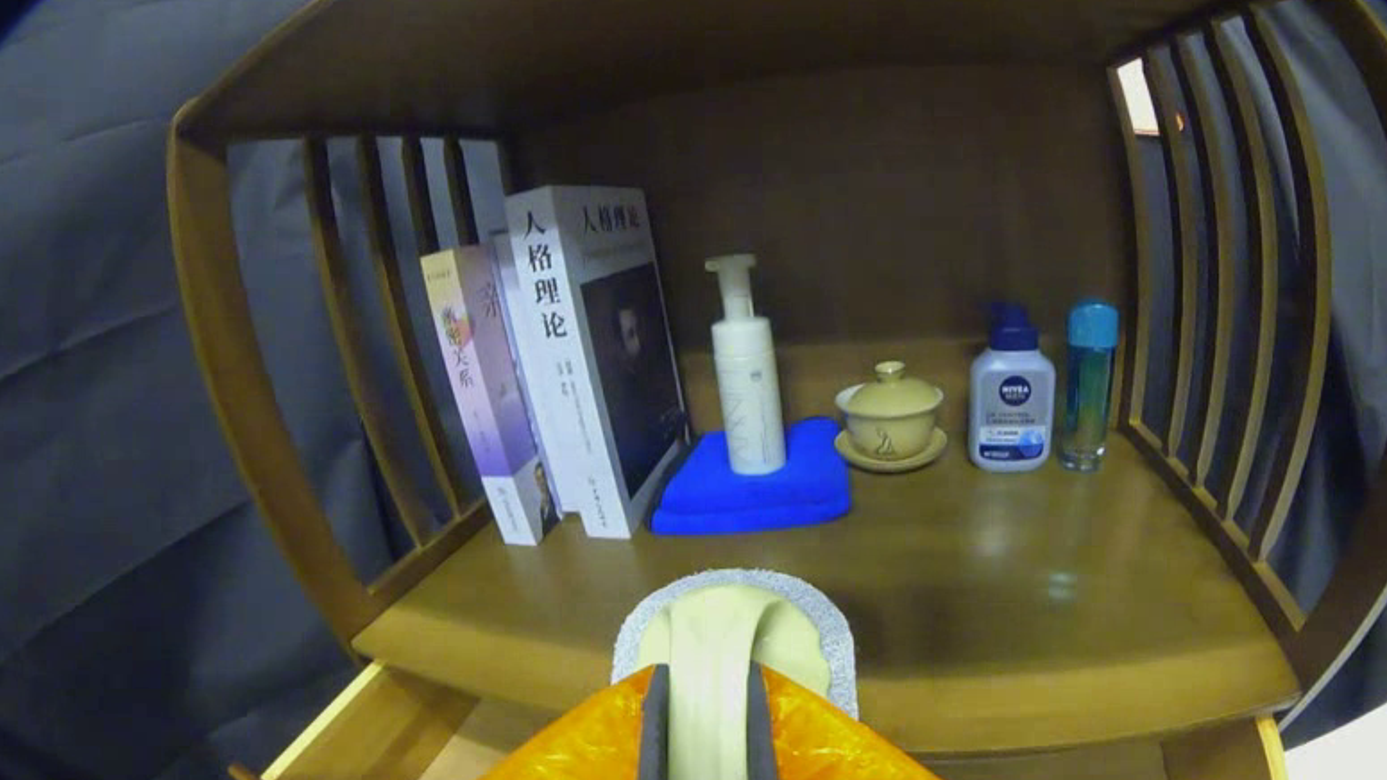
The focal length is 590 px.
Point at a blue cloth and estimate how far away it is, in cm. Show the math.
Position in the image: (716, 500)
Edge pixels: (665, 492), (847, 465)
Size in the image = √((847 - 665)² + (492 - 465)²) = 184 px
Physical size ≈ 13.2 cm
Depth = focal length × physical size / size in the image = 590 × 13.2 / 184 = 42.3 cm
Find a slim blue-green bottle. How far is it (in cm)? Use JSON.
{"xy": [1090, 330], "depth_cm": 34.0}
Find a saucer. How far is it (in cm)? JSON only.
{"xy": [843, 446], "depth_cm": 45.6}
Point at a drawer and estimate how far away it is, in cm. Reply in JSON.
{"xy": [423, 727], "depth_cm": 31.9}
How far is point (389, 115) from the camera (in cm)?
29.3
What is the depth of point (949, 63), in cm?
34.3
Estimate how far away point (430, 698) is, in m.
0.331
